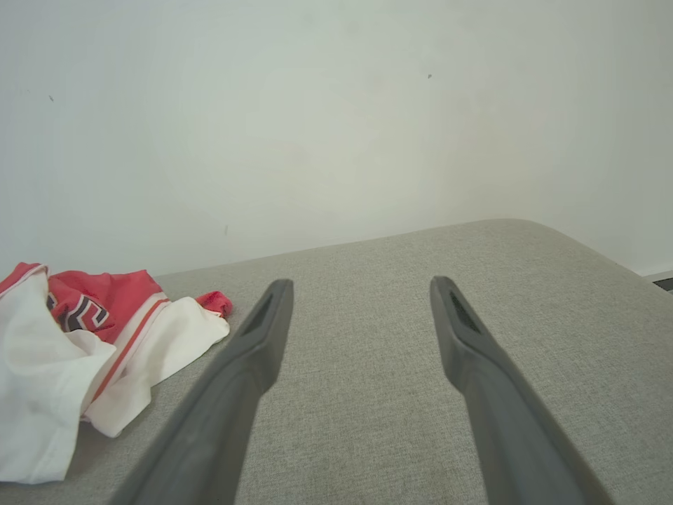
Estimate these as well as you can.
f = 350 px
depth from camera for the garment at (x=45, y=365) 204 mm
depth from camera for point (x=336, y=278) 370 mm
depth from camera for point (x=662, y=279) 651 mm
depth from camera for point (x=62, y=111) 547 mm
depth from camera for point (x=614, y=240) 638 mm
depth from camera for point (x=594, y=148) 576 mm
